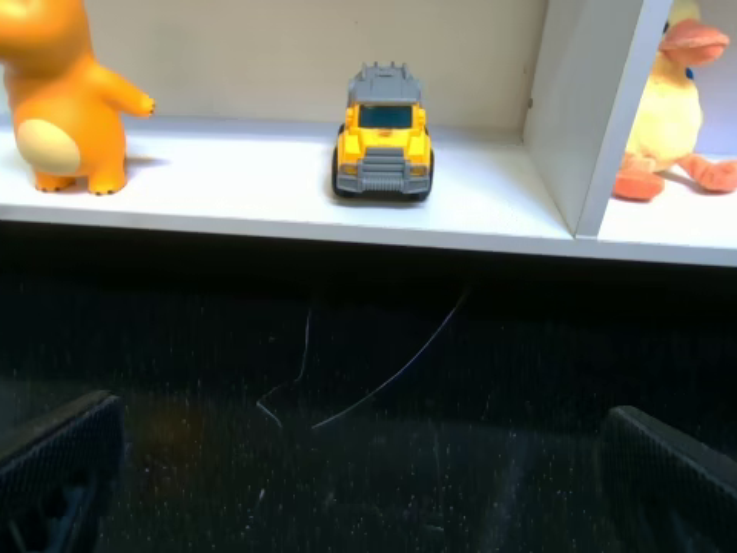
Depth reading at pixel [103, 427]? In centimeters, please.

8.9 centimetres.

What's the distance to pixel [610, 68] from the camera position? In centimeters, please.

25.9 centimetres.

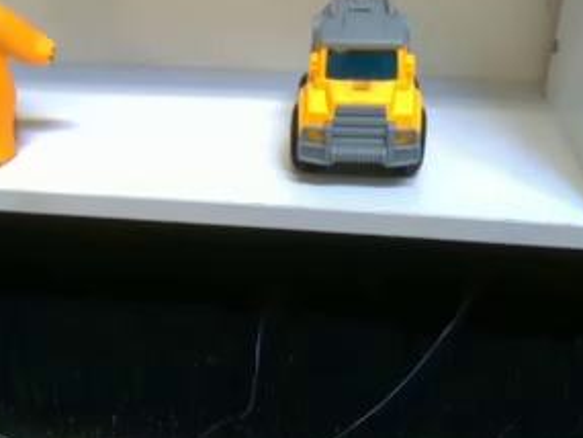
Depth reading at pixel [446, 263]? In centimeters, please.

42.4 centimetres.

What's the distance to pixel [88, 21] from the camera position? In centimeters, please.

47.6 centimetres.

